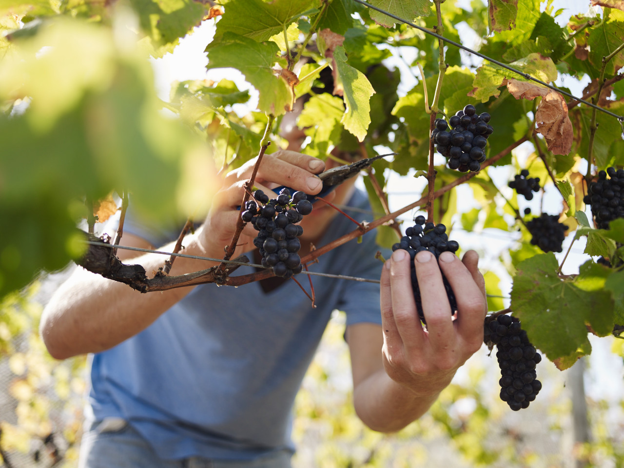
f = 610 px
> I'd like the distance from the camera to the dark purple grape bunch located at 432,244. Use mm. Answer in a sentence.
The dark purple grape bunch located at 432,244 sits 505 millimeters from the camera.
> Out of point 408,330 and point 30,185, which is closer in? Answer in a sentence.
Measured from the camera, the closer of point 408,330 and point 30,185 is point 30,185.
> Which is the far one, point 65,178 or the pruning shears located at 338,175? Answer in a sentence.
From the camera's viewpoint, the farther of point 65,178 and the pruning shears located at 338,175 is the pruning shears located at 338,175.
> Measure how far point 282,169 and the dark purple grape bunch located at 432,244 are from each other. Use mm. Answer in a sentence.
The actual distance between point 282,169 and the dark purple grape bunch located at 432,244 is close to 139 millimeters.
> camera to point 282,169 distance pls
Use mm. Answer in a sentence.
Relative to the camera, point 282,169 sits at a depth of 514 millimeters.
